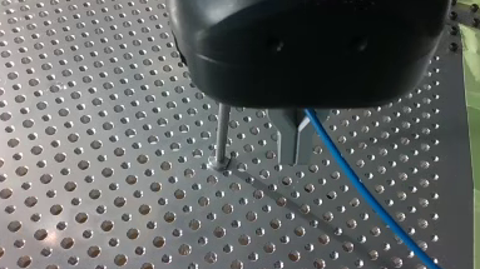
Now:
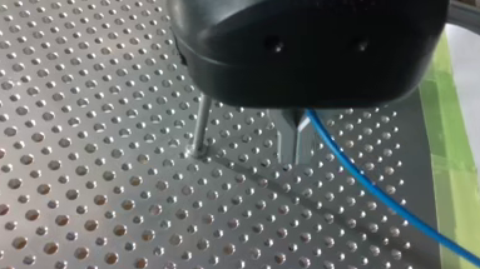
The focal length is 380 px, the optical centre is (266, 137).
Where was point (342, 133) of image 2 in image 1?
[374, 158]
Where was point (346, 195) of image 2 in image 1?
[370, 224]
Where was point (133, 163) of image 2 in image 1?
[156, 169]
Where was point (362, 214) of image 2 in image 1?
[387, 246]
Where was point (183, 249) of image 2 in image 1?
[191, 260]
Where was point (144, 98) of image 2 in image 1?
[176, 108]
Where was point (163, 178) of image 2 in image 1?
[182, 186]
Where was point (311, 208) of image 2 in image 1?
[329, 233]
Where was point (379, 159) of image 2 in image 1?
[413, 189]
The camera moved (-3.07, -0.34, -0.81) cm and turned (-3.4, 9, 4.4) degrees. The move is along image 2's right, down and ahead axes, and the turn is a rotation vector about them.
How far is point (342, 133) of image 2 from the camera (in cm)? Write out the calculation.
In image 1: (374, 158)
Lens distortion: small
Without the rotation = (374, 158) rotated by (3.4, -9, -4.4) degrees = (312, 129)
Parallax in x = 312 - 342 = -30 px
Pixels from centre = 312 - 266 = 46 px
Depth = (focal length * move right - pixels from centre * move ahead) / parallax = (380 * (-3.07) - 46 * (-0.81)) / (-30) = (-1166.6 - (-37.26)) / (-30) = -1129.34 / (-30) = 37.6 cm
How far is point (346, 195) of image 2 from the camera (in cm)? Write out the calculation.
In image 1: (370, 224)
Lens distortion: small
Without the rotation = (370, 224) rotated by (3.4, -9, -4.4) degrees = (312, 193)
Parallax in x = 312 - 346 = -34 px
Pixels from centre = 312 - 266 = 46 px
Depth = (focal length * move right - pixels from centre * move ahead) / parallax = (380 * (-3.07) - 46 * (-0.81)) / (-34) = (-1166.6 - (-37.26)) / (-34) = -1129.34 / (-34) = 33.2 cm
